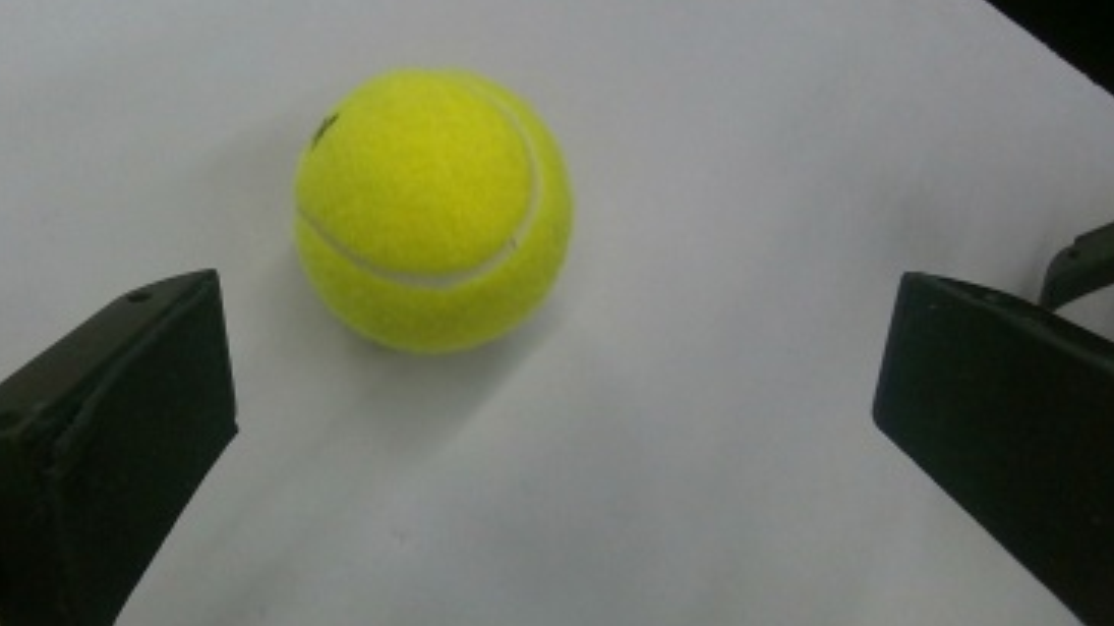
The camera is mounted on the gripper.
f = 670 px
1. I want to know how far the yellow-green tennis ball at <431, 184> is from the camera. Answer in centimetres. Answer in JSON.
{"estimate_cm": 12.8}
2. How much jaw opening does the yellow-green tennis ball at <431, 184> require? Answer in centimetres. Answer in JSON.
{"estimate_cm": 5.9}
